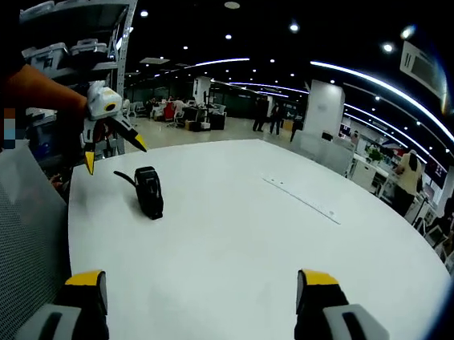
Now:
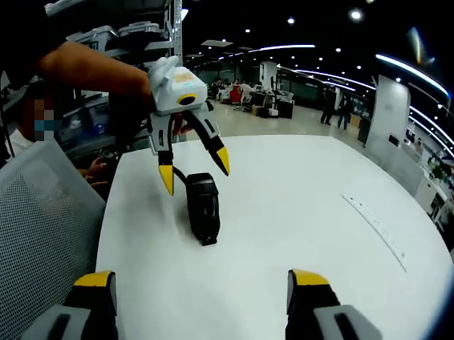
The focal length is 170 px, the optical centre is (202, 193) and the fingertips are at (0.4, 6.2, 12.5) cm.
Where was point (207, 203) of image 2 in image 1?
[152, 184]
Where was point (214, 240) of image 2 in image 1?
[161, 215]
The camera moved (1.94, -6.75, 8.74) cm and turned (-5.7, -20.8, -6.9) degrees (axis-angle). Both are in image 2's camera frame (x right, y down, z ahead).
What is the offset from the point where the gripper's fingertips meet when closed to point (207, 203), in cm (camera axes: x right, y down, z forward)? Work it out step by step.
Match in image 1: (152, 184)
Lens distortion: small
Corrected for the turn = (152, 184) rotated by (5.7, 20.8, 6.9) degrees = (217, 165)
Parallax in y = 165 - 203 = -38 px
Pixels from centre = 165 - 193 = -28 px
Depth = (focal length * move down - pixels from centre * move ahead) / parallax = (170 * (-6.75) - (-28) * 8.74) / (-38) = (-1147.5 - (-244.72)) / (-38) = -902.78 / (-38) = 23.8 cm
Right of the camera = (x - centre x) * depth / focal length = (207 - 202) * 23.8 / 170 = 0.7 cm
Down from the camera = (y - centre y) * depth / focal length = (203 - 193) * 23.8 / 170 = 1.4 cm
Offset = (right, down, depth) - fingertips = (0.7, 1.4, 23.8) - (0.4, 6.2, 12.5) = (0.3, -4.8, 11.3) cm
Between the fingers? no
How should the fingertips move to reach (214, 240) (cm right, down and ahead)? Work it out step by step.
Match in image 1: (161, 215)
Lens distortion: small
Corrected for the turn = (161, 215) rotated by (5.7, 20.8, 6.9) degrees = (222, 196)
Parallax in y = 196 - 240 = -44 px
Pixels from centre = 196 - 193 = 3 px
Depth = (focal length * move down - pixels from centre * move ahead) / parallax = (170 * (-6.75) - 3 * 8.74) / (-44) = (-1147.5 - 26.22) / (-44) = -1173.72 / (-44) = 26.7 cm
Right of the camera ≈ 1.9 cm
Down from the camera ≈ 7.6 cm
Offset = (right, down, depth) - fingertips = (1.9, 7.6, 26.7) - (0.4, 6.2, 12.5) = (1.5, 1.4, 14.2) cm
Between the fingers? no
